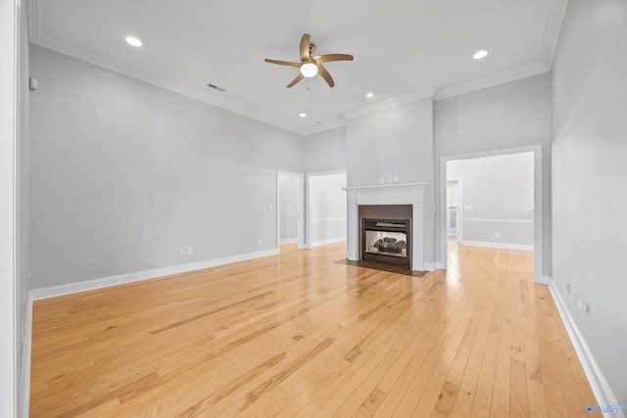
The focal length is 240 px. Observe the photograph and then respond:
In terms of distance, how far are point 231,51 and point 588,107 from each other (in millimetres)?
3845

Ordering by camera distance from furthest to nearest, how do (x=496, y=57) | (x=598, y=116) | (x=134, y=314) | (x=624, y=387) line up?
(x=496, y=57) > (x=134, y=314) > (x=598, y=116) > (x=624, y=387)

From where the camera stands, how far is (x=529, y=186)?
6.50 m

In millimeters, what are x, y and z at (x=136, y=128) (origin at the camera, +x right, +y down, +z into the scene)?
(-2836, -1289, 3852)

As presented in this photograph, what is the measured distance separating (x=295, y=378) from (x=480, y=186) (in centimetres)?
795

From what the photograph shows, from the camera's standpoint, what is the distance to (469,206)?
750cm

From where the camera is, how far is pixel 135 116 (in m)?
3.85

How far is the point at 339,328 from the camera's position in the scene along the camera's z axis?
230 centimetres

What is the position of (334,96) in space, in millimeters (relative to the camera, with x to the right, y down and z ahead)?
(411, -2197, 4684)

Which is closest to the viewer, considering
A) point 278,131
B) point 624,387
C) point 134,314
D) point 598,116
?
point 624,387

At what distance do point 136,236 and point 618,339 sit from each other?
5138 mm

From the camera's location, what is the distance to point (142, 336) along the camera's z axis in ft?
7.18

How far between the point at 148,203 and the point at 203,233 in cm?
107

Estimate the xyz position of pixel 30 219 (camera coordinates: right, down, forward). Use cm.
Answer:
(-348, 13, 295)

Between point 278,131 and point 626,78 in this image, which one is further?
point 278,131

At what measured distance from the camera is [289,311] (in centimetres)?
268

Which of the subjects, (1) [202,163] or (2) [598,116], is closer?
(2) [598,116]

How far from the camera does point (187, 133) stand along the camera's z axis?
445 centimetres

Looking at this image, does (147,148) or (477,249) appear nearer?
(147,148)

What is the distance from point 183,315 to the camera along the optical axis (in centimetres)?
261

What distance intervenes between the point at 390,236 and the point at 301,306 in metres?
2.87

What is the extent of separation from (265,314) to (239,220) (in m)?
3.01

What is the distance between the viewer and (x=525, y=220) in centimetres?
650
